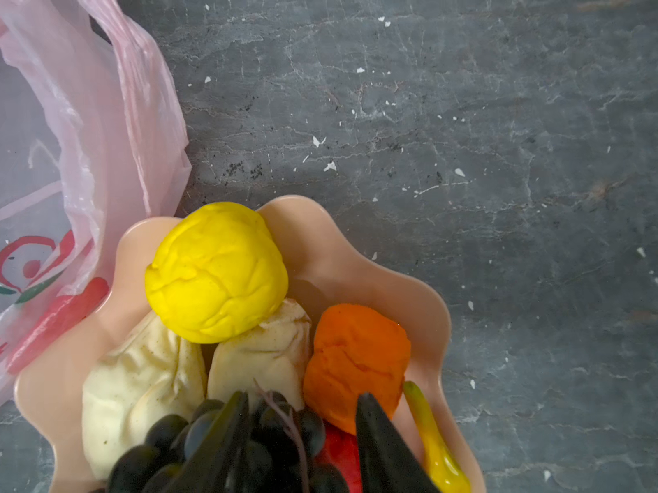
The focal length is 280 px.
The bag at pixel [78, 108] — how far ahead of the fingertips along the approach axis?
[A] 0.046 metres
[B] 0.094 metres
[B] 0.094 metres
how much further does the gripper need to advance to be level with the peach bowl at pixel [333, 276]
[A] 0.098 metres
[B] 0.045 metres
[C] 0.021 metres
[A] 0.098 metres
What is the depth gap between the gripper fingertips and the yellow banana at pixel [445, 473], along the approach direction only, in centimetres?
1.0 centimetres
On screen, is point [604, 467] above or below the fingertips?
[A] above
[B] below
[B] below
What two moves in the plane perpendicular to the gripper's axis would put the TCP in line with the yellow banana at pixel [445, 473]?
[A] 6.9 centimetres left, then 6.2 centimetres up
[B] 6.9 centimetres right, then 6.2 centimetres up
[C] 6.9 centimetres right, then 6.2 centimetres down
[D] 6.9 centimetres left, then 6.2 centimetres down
[C] 6.9 centimetres right, then 6.2 centimetres down
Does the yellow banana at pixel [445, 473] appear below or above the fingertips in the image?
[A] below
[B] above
[A] below
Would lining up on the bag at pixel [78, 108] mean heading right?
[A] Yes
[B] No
[B] No
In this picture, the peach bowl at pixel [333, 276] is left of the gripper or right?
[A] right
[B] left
[A] right
